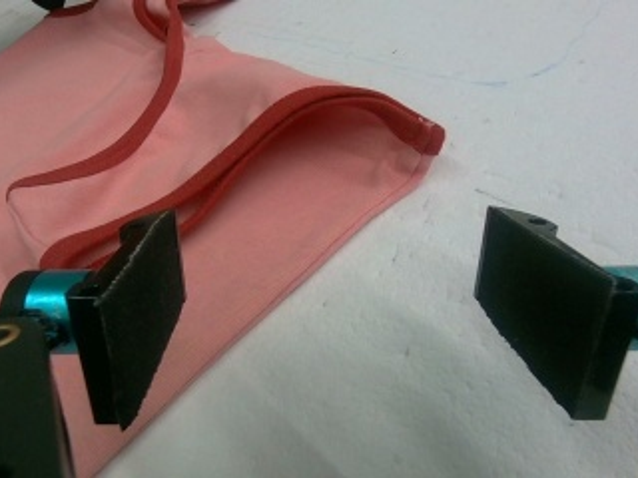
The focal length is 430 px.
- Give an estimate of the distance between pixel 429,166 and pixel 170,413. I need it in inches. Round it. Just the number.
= 5
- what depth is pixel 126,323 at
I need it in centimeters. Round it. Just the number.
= 7
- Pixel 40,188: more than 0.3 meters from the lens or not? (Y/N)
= N
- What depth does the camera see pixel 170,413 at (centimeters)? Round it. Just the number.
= 12
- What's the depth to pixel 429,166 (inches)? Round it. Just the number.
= 7
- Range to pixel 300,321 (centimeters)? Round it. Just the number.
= 13
